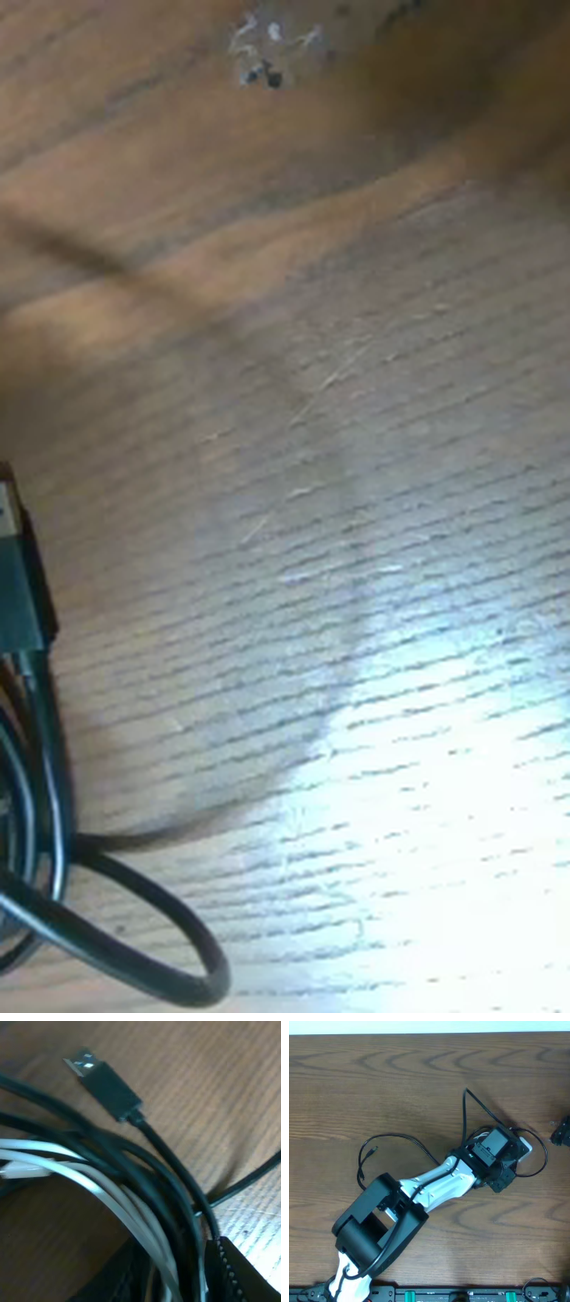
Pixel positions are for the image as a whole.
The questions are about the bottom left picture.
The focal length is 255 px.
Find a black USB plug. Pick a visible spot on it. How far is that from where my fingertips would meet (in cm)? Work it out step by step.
Where the fingertips would meet: at (176, 1251), depth ≈ 9.5 cm
Black USB plug: at (103, 1083), depth ≈ 12.2 cm
Forward = object depth − fingertip depth = 12.2 − 9.5 = 2.7 cm
Right of the fingertips ≈ -3.6 cm
Down from the fingertips ≈ -7.1 cm
Straight-line distance = √(forward² + right² + down²) = √(2.7² + (-3.6)² + (-7.1)²) = 8.4 cm
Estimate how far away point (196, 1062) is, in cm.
13.2
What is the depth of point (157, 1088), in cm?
12.8
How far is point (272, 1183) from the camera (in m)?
0.13
